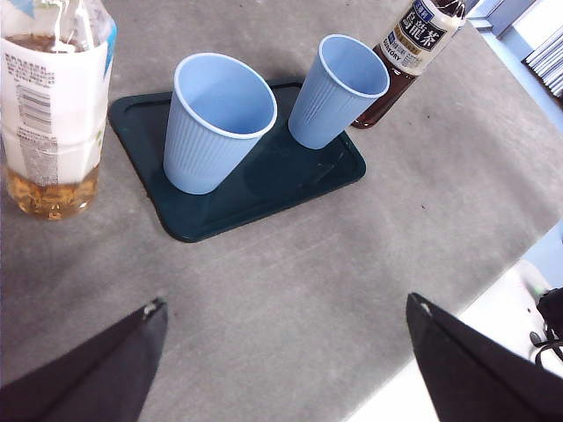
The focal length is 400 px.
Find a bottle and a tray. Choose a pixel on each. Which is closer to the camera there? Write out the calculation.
Bottle: at (431, 22), depth ≈ 40.0 cm
Tray: at (282, 175), depth ≈ 44.4 cm
Depths: 40.0 < 44.4
Closer: bottle
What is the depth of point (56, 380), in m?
0.078
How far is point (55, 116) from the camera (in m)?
0.219
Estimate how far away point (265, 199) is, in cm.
41.8
